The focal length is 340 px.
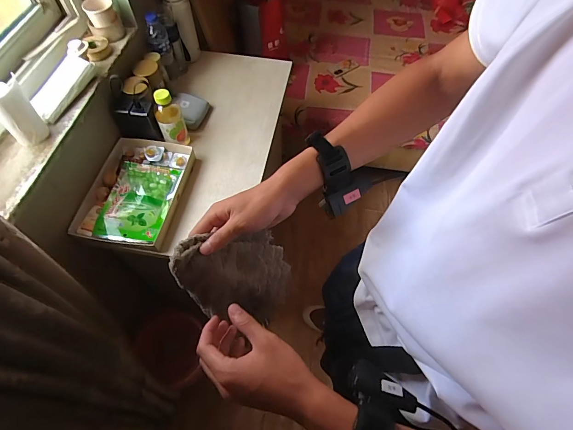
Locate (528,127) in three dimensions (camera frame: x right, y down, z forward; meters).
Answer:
(0.174, -0.063, 0.243)

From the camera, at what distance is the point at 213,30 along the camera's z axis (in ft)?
3.958

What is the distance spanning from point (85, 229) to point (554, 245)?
87.5 cm

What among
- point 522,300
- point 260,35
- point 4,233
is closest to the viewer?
point 522,300

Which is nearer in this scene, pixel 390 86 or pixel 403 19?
pixel 390 86

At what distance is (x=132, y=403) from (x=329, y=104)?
1.259 m

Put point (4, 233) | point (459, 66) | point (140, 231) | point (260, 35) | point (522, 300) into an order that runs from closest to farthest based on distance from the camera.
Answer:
point (522, 300) → point (459, 66) → point (4, 233) → point (140, 231) → point (260, 35)

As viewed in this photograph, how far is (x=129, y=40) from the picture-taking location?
928 mm

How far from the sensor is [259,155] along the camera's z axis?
0.968 meters

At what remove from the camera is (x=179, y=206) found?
2.821ft

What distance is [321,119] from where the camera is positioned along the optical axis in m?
1.458

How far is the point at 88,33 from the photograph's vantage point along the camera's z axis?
915mm

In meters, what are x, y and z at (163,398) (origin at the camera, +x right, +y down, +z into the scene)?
(-0.385, 0.576, 1.061)

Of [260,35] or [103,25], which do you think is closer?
[103,25]

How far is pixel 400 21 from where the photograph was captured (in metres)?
1.703

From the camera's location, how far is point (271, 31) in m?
1.298

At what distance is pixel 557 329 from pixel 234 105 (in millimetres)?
1006

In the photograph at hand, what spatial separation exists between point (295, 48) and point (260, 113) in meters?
0.729

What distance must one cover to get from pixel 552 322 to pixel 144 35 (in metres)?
1.122

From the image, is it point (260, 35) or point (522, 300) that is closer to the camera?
point (522, 300)

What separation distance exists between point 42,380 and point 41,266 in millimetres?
181

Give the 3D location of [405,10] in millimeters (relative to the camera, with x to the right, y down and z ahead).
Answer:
(619, -1064, 1757)

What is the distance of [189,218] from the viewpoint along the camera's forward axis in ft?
2.772
